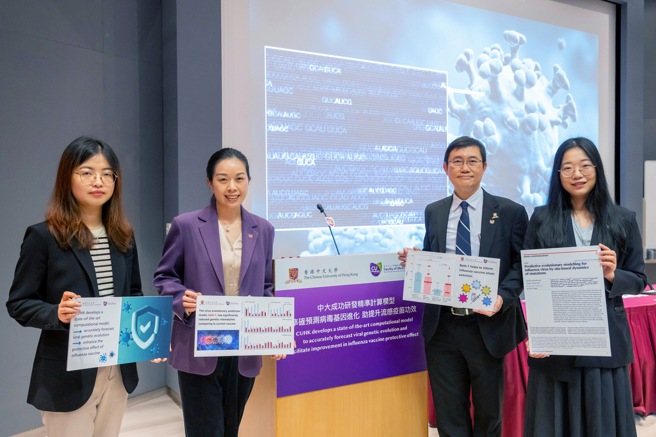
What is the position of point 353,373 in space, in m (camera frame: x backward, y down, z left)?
(-1.97, 0.75, -0.12)

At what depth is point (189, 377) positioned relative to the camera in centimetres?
152

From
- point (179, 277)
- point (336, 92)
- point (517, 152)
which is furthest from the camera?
point (517, 152)

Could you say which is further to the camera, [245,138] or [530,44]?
[530,44]

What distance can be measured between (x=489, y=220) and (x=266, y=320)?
1070 mm

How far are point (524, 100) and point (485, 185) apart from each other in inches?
43.7

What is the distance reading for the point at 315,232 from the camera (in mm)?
3520

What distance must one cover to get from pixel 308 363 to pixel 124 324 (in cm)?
84

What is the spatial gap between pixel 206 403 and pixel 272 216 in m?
1.97

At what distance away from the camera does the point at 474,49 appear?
4238 millimetres

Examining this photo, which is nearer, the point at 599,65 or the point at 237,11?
the point at 237,11

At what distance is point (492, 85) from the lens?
14.3ft

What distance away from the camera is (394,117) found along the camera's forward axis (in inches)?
151

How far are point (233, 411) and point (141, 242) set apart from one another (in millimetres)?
2171

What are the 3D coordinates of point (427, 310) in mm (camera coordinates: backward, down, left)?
(-1937, 437, -473)

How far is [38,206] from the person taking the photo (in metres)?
2.91

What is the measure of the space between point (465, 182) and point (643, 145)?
506 cm

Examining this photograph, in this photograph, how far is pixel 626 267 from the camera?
1645mm

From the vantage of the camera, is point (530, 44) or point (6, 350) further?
point (530, 44)

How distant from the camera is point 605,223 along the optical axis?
1.63 m

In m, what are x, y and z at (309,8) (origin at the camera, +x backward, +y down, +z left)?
(-3.44, -1.77, 0.15)

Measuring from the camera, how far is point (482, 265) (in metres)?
1.71

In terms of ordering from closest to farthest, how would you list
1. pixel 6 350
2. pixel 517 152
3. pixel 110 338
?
pixel 110 338 → pixel 6 350 → pixel 517 152
